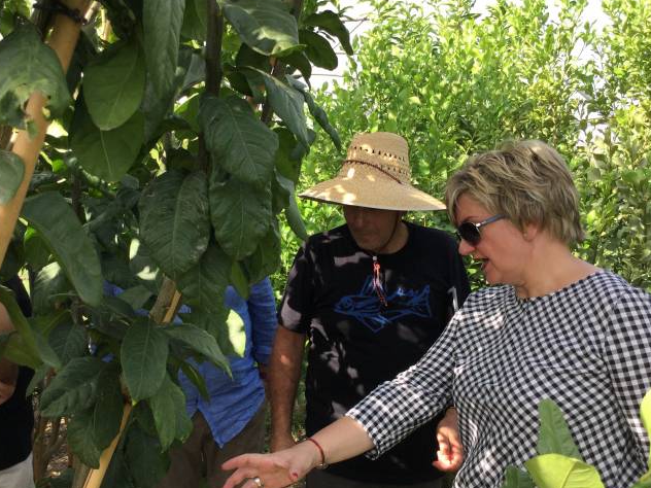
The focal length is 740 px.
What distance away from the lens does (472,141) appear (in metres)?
4.50

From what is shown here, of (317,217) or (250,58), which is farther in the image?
(317,217)

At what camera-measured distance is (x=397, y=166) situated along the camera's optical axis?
3020mm

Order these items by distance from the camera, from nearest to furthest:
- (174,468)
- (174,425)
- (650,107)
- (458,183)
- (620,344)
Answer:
(174,425)
(620,344)
(458,183)
(174,468)
(650,107)

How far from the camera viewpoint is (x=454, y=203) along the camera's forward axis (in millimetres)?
2058

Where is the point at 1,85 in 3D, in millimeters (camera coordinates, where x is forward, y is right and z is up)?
(703, -312, 153)

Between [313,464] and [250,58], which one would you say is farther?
[313,464]

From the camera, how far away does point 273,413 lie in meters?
3.07

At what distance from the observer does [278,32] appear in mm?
1024

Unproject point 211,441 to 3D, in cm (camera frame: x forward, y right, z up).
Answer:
(340, -53, -91)

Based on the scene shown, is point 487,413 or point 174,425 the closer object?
point 174,425

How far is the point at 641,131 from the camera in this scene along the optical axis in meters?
4.31

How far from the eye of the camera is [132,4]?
0.94m

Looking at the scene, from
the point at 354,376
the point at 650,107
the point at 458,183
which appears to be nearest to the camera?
the point at 458,183

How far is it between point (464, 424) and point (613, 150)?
1926 mm

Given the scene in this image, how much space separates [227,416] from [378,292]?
100 cm

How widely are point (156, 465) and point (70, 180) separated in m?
0.61

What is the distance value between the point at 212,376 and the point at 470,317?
5.02 feet

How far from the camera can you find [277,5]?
1.07m

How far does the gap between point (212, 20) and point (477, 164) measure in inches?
44.8

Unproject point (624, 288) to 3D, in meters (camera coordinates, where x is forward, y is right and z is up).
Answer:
(1.73, 0.69, -0.10)

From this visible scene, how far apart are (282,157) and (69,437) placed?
578 mm

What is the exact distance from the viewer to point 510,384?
1783mm
